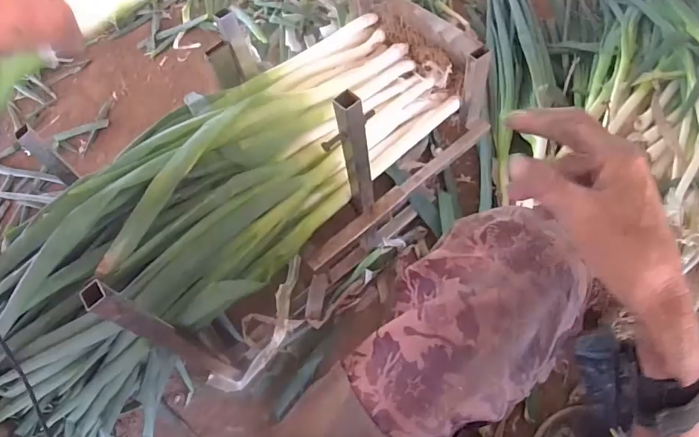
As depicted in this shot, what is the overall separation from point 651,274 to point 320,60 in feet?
2.271

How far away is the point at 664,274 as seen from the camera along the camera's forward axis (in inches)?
8.08

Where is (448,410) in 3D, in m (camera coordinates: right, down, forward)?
(0.091, 0.162, 0.367)

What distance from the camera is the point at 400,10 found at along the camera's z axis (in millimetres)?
788

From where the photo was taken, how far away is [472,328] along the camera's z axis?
1.178ft

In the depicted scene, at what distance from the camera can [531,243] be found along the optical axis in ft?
1.166

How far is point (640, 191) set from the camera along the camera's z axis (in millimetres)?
214

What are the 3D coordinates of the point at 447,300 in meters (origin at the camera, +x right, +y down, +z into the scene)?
(0.084, 0.067, 0.377)

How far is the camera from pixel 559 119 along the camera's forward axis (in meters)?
0.258

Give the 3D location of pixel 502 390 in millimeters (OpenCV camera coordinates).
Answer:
(139, 143, 366)

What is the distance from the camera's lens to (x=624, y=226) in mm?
217

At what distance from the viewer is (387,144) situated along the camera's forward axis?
0.788m

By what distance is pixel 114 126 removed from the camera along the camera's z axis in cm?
116.0
